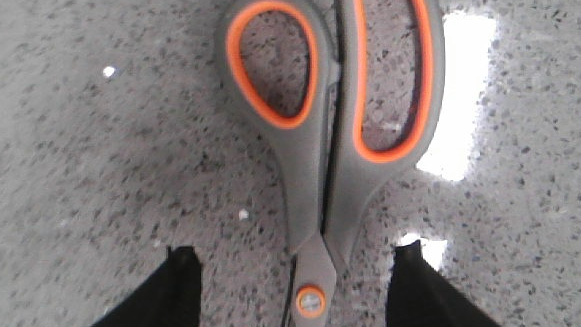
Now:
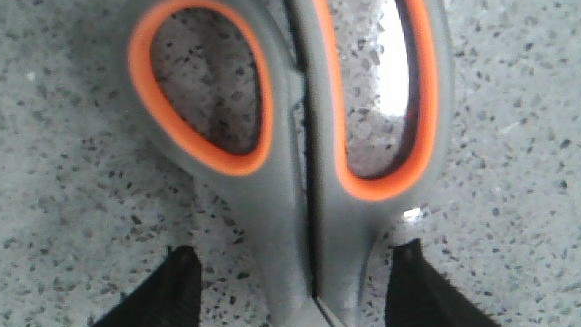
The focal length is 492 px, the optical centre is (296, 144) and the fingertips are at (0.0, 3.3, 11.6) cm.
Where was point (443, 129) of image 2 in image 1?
[431, 122]
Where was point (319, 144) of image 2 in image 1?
[343, 117]
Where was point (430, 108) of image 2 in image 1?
[424, 105]
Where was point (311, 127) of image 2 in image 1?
[340, 107]
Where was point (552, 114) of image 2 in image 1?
[517, 126]
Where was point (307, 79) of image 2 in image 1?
[343, 71]
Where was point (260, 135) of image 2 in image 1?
[303, 106]
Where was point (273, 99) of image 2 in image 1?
[316, 81]
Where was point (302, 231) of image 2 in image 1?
[321, 183]
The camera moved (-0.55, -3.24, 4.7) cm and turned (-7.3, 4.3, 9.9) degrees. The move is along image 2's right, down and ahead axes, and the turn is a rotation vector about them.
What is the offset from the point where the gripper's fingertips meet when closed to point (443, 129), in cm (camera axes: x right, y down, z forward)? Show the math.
Same point in image 1: (431, 122)
Lens distortion: small
Without the rotation = (431, 122) rotated by (7.3, -4.3, -9.9) degrees = (383, 40)
Parallax in y = 40 - 129 = -89 px
Pixels from centre = 40 - 144 = -104 px
Depth = (focal length * move down - pixels from centre * move ahead) / parallax = (492 * (-3.24) - (-104) * 4.7) / (-89) = (-1594.08 - (-488.8)) / (-89) = -1105.28 / (-89) = 12.4 cm
Right of the camera = (x - centre x) * depth / focal length = (443 - 296) * 12.4 / 492 = 3.7 cm
Down from the camera = (y - centre y) * depth / focal length = (129 - 144) * 12.4 / 492 = -0.4 cm
Offset = (right, down, depth) - fingertips = (3.7, -0.4, 12.4) - (0.0, 3.3, 11.6) = (3.7, -3.7, 0.8) cm
Would the fingertips close on that exact spot? no
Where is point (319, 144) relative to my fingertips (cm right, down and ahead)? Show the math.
Same point in image 1: (343, 117)
Lens distortion: small
Without the rotation = (343, 117) rotated by (7.3, -4.3, -9.9) degrees = (296, 49)
Parallax in y = 49 - 144 = -95 px
Pixels from centre = 49 - 144 = -95 px
Depth = (focal length * move down - pixels from centre * move ahead) / parallax = (492 * (-3.24) - (-95) * 4.7) / (-95) = (-1594.08 - (-446.5)) / (-95) = -1147.58 / (-95) = 12.1 cm
Right of the camera = (x - centre x) * depth / focal length = (319 - 296) * 12.1 / 492 = 0.6 cm
Down from the camera = (y - centre y) * depth / focal length = (144 - 144) * 12.1 / 492 = 0.0 cm
Offset = (right, down, depth) - fingertips = (0.6, 0.0, 12.1) - (0.0, 3.3, 11.6) = (0.6, -3.3, 0.5) cm
Would the fingertips close on that exact spot? no
